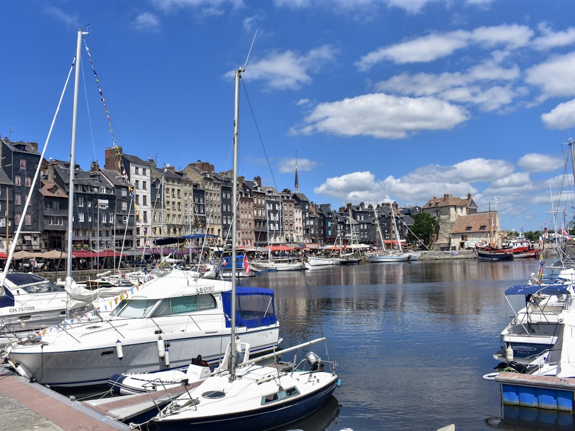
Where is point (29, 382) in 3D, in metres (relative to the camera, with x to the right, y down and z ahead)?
(-7.77, 5.04, 15.18)

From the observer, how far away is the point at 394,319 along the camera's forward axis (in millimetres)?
33618

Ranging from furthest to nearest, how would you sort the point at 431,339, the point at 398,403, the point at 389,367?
the point at 431,339
the point at 389,367
the point at 398,403

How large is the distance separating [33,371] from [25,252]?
55.1 m

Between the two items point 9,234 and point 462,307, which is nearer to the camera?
point 462,307

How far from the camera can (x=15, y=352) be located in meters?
16.1

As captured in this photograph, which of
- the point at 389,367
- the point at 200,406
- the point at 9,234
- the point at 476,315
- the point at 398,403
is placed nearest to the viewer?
the point at 200,406

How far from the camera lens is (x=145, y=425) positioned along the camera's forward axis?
1267 cm

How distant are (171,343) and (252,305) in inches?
159

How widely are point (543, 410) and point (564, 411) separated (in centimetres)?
53

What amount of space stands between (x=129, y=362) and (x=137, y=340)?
76 centimetres

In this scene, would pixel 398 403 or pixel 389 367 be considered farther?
pixel 389 367

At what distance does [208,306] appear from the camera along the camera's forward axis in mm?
19739

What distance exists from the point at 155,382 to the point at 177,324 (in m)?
3.38

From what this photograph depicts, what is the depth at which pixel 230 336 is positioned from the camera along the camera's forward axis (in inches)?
773

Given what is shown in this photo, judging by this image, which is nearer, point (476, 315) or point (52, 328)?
point (52, 328)

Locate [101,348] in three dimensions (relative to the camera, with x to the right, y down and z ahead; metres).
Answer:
(-6.23, 4.46, 16.87)

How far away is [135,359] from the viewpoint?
17.5 meters

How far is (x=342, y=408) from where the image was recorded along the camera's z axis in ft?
54.0

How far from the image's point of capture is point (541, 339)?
19.1 meters

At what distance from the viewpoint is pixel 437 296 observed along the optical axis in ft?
150

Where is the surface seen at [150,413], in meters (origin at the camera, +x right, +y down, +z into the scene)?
(-3.54, 5.12, 13.05)

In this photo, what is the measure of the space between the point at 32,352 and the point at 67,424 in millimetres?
6029
